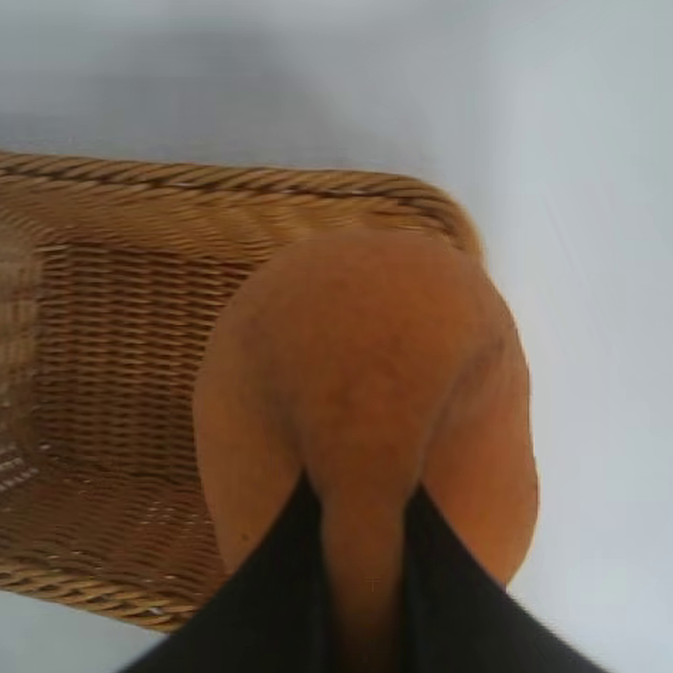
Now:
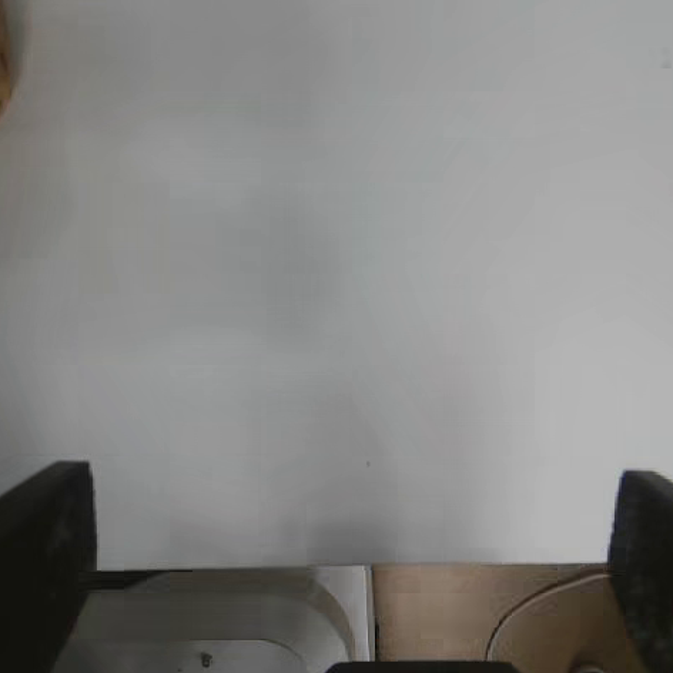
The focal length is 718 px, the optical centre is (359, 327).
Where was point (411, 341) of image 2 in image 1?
out of view
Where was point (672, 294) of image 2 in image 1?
out of view
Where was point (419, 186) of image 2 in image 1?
out of view
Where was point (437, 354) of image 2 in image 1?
out of view
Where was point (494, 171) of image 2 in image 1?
out of view
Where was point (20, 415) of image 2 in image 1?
out of view
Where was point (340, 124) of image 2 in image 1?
out of view
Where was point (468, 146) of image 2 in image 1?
out of view
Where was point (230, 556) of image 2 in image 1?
out of view
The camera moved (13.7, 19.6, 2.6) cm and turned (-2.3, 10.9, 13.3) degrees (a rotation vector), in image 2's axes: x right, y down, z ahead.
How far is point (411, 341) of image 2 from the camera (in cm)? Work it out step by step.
Match in image 1: out of view, so can't triangulate
Depth by eye ~ 32.3 cm
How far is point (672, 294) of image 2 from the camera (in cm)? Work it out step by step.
Match in image 1: out of view, so can't triangulate
Depth by eye ~ 31.5 cm
